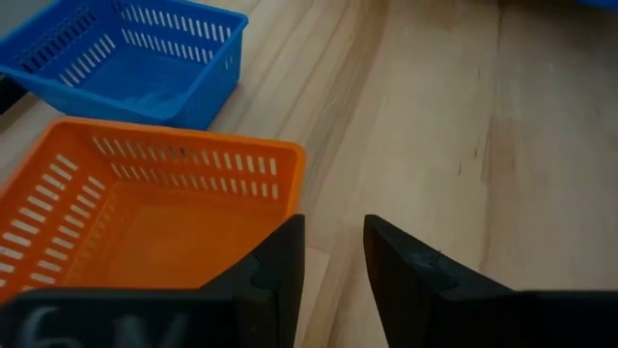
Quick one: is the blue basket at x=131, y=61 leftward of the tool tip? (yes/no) yes
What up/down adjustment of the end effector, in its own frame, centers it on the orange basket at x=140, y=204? Move the gripper 3.7 centimeters down.
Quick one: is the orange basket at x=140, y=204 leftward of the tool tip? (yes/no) yes
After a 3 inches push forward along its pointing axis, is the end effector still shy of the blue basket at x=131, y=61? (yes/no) yes
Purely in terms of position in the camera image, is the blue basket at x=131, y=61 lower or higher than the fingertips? The blue basket at x=131, y=61 is higher in the camera image.
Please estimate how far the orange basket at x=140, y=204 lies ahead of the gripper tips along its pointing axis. 10.1 centimeters in the pointing direction.
